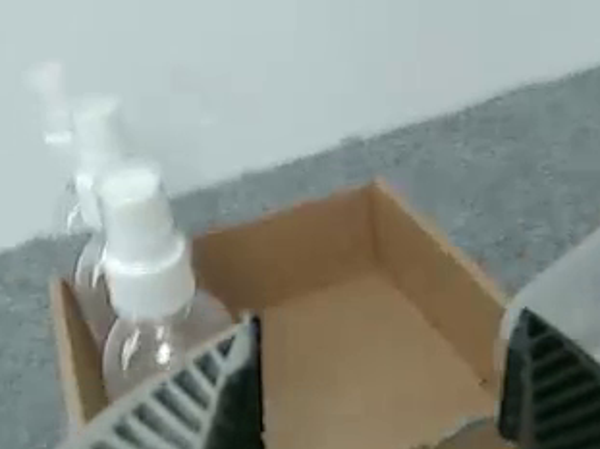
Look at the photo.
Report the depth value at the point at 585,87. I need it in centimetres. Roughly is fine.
61 cm

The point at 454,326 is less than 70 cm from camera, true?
yes

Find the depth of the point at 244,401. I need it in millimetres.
118 mm

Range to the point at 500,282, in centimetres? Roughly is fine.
43 cm

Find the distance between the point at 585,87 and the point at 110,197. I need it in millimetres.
459 mm

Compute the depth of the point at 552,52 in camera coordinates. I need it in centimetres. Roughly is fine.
62 cm

